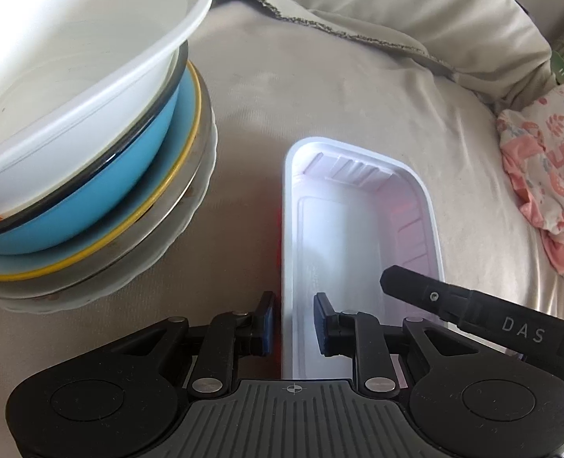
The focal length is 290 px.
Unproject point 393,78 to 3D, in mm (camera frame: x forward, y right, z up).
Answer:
(338, 148, 203)

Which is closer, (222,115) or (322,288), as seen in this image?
(322,288)

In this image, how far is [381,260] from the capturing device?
19.0cm

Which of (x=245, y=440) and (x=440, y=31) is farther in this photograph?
(x=440, y=31)

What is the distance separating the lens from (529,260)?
30.5cm

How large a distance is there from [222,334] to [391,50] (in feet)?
1.537

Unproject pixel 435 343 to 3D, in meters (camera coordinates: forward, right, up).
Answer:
(0.078, 0.048, -0.036)

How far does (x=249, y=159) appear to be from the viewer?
0.199 m

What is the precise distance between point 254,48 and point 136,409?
12.29 inches

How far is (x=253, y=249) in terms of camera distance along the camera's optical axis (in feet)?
0.572

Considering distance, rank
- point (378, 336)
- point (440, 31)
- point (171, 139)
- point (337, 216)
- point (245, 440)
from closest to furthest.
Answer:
point (245, 440)
point (378, 336)
point (171, 139)
point (337, 216)
point (440, 31)

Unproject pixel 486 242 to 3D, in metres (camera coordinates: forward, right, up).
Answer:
(0.269, 0.227, -0.015)

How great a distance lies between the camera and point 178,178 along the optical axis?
4.34 inches

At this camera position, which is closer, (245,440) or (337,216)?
(245,440)

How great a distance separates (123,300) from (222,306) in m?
0.056

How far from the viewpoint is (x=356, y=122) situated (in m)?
0.260

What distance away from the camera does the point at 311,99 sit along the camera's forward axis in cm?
25.2

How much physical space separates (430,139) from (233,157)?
237 millimetres

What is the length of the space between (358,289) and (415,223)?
0.058 metres

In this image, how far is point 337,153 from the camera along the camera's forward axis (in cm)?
17.6

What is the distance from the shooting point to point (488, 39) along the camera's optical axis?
0.405m

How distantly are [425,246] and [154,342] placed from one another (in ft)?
0.528

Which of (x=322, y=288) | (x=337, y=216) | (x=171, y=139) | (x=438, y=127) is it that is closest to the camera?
(x=171, y=139)
